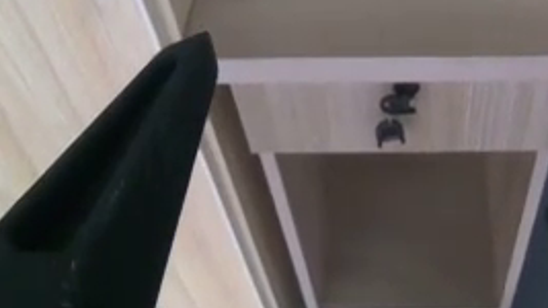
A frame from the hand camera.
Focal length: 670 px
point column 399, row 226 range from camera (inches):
39
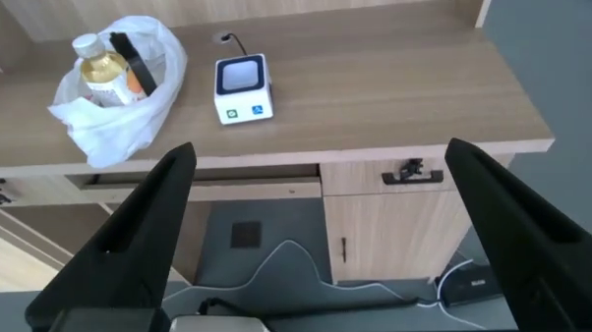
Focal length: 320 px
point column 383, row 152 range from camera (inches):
21
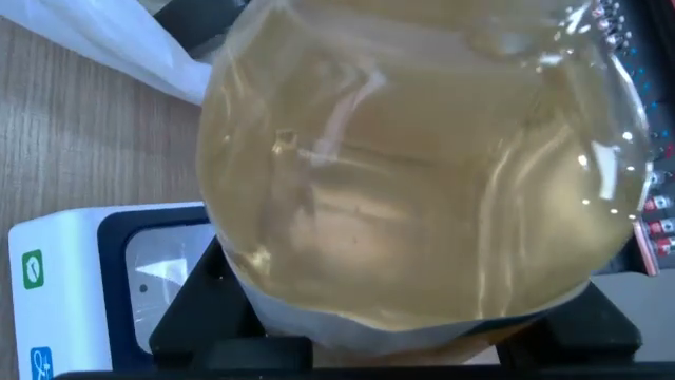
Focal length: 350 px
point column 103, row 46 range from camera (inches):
9
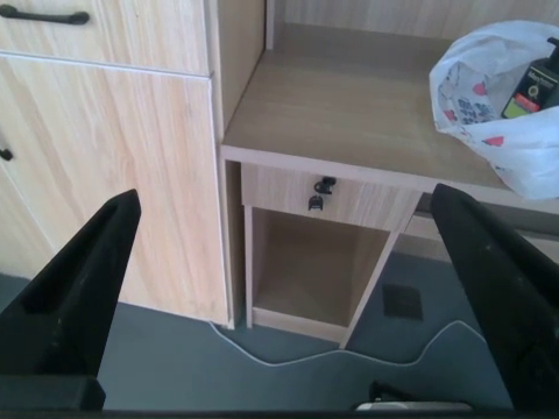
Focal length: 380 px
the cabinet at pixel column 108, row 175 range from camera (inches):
25
